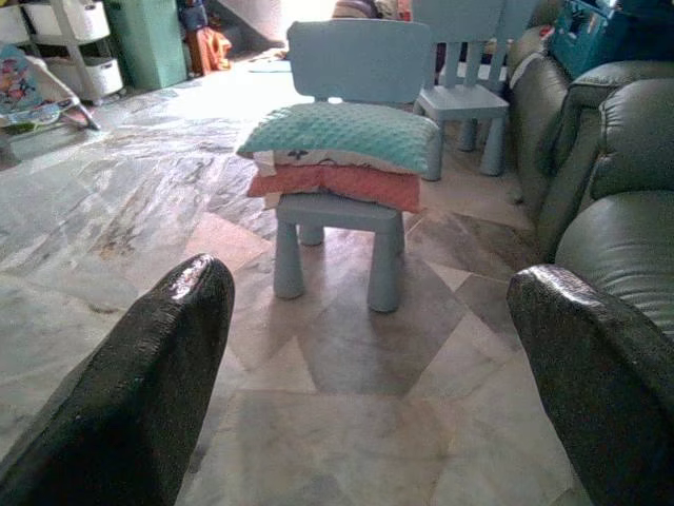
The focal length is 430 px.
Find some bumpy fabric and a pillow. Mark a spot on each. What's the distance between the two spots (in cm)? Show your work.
Bumpy fabric: pixel (390, 134), depth ≈ 99.1 cm
Pillow: pixel (394, 190), depth ≈ 102.8 cm
Gap in the image plane ≈ 12.4 cm
Depth gap = 102.8 − 99.1 = 3.7 cm
Total distance = √(gap in the image plane² + depth gap²) = √(12.4² + 3.7²) = 12.9 cm
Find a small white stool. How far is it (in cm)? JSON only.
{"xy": [314, 211], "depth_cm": 106.6}
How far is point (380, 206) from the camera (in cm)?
106.4
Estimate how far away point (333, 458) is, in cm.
87.8
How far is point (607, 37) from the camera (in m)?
1.072
